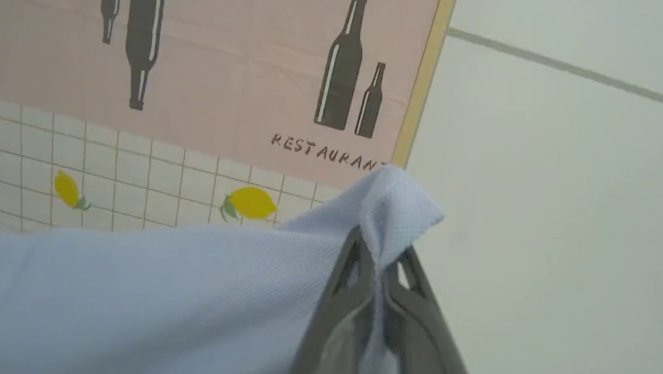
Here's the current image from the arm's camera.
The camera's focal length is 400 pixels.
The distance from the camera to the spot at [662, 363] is 32.8 inches.
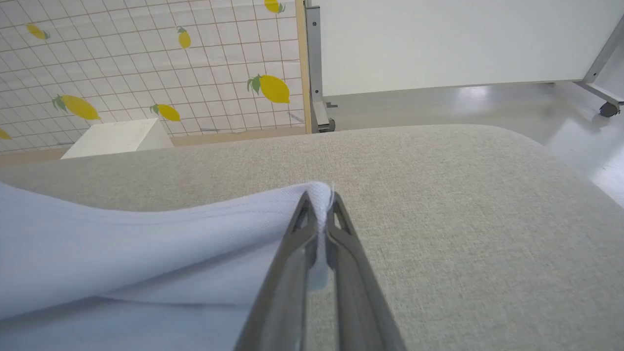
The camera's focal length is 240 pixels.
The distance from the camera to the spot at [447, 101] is 40.3 inches.
